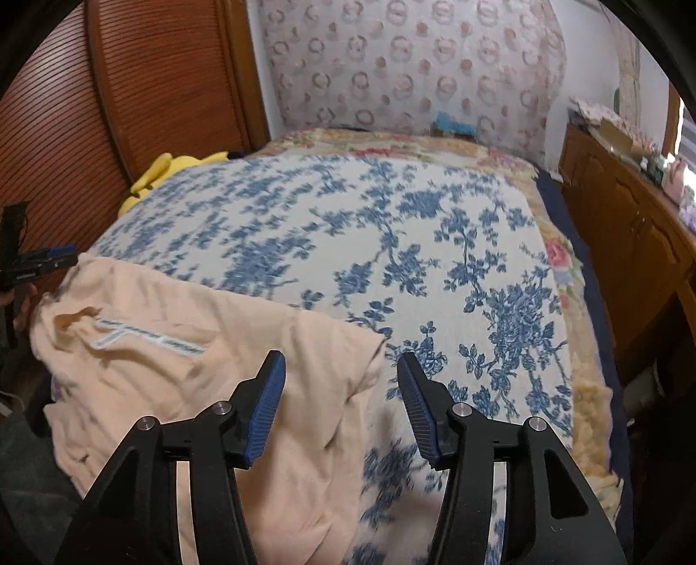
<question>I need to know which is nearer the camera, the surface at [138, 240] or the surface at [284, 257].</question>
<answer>The surface at [284, 257].</answer>
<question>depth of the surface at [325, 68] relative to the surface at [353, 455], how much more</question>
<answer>145.7 cm.</answer>
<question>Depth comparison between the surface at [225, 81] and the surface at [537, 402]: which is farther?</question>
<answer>The surface at [225, 81].</answer>
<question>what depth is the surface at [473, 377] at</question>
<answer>14.9 cm.</answer>
